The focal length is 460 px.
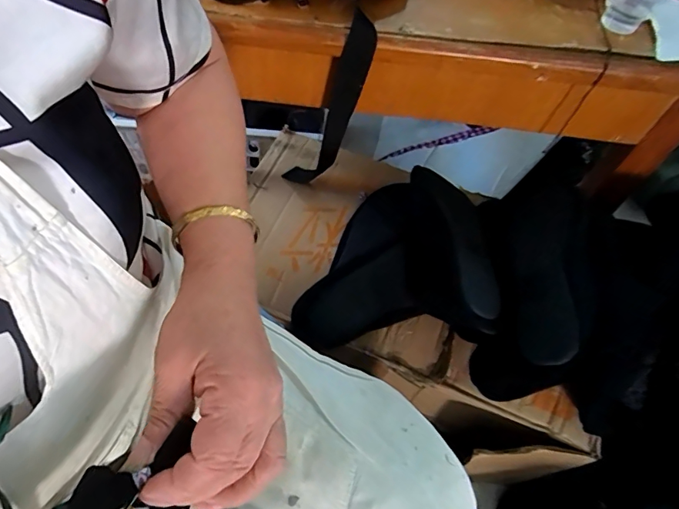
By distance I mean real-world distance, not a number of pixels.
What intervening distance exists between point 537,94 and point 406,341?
1.084ft

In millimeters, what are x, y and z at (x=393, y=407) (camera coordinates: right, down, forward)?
(45, 133, 417)

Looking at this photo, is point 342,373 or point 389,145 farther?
point 389,145

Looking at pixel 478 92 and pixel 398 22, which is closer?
pixel 398 22

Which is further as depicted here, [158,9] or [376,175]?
[376,175]

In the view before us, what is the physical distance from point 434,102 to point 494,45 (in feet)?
0.31

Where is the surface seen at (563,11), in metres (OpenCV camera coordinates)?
(0.238, -0.259, 0.503)

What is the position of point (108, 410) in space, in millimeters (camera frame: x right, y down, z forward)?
(-158, 107, 311)

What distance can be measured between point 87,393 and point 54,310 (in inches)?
3.61

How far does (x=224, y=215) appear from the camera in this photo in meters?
0.29

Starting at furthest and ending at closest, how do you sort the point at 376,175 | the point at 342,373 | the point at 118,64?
the point at 376,175, the point at 342,373, the point at 118,64

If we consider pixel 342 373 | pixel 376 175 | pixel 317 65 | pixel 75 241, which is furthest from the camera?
pixel 376 175

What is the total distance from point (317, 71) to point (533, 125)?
0.27 metres

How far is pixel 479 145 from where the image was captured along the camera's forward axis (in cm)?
100.6

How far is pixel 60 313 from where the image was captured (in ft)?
0.66

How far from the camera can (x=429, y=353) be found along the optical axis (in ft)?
2.00

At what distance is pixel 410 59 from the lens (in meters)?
0.47

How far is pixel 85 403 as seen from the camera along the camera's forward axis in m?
0.27

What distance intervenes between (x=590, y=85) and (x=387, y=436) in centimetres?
40.6

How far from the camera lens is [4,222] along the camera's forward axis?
0.16 m

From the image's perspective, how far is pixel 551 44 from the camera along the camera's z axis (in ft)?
1.57

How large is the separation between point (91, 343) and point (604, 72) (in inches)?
20.57

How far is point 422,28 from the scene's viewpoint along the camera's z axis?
469mm
